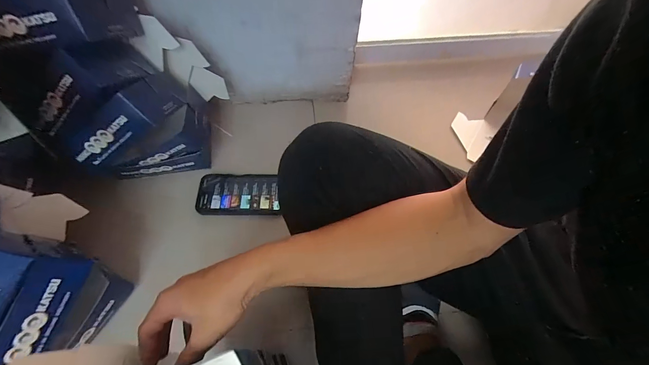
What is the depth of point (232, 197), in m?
0.548
